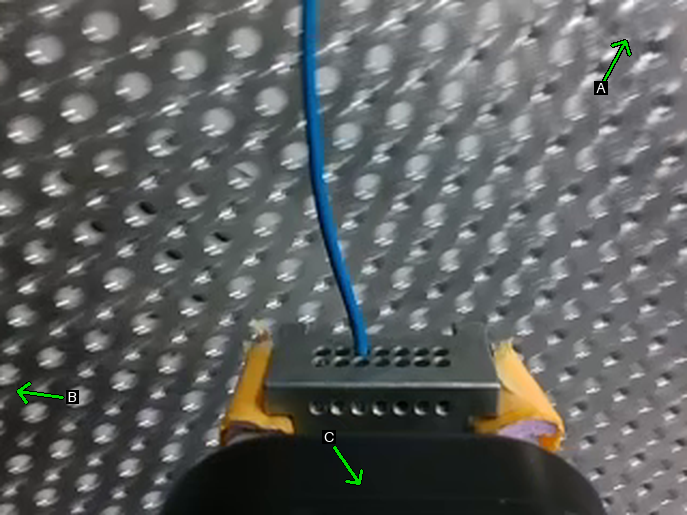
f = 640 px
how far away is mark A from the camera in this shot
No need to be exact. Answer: 22 centimetres.
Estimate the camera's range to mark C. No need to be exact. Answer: 8 centimetres.
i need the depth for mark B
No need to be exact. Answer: 26 centimetres.
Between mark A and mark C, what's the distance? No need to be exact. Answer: 20 centimetres.
